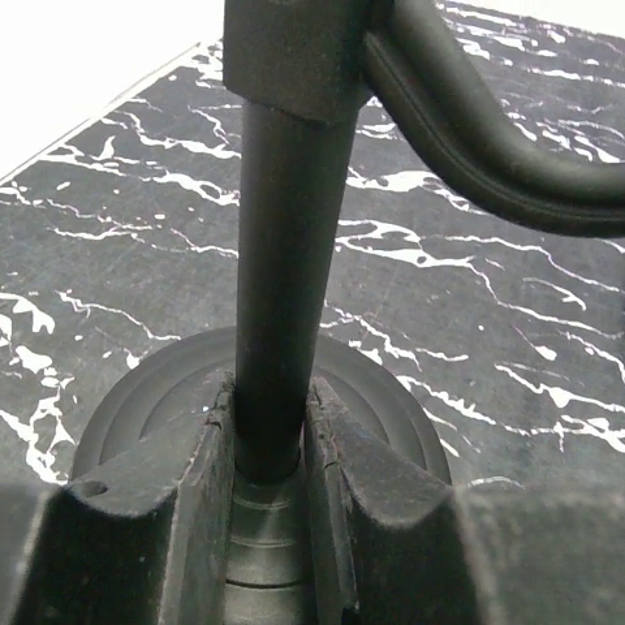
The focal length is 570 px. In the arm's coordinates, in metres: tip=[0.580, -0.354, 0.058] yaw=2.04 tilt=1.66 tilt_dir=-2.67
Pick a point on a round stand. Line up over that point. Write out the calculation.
Round stand: pixel (267, 598)
Where the gripper would land: (262, 465)
Error right in the image ~ 0.002 m
Error up in the image ~ -0.046 m
Image right, in the arm's axes = (cos(yaw), sin(yaw)) = (cos(2.04), sin(2.04)) = (-0.452, 0.892)
Image up, in the arm's axes = (-sin(yaw), cos(yaw)) = (-0.892, -0.452)
Move = error right * image right + error up * image up = 0.002 * (-0.452, 0.892) + (-0.046) * (-0.892, -0.452) = (0.040, 0.023) m
Goal = tip + move = (0.580, -0.354) + (0.040, 0.023) = (0.620, -0.331) m
Distance to move = sqrt(0.040**2 + 0.023**2) = 0.046 m
Lined up to begin with (within 0.02 m)? 0.046 >= 0.02, so no
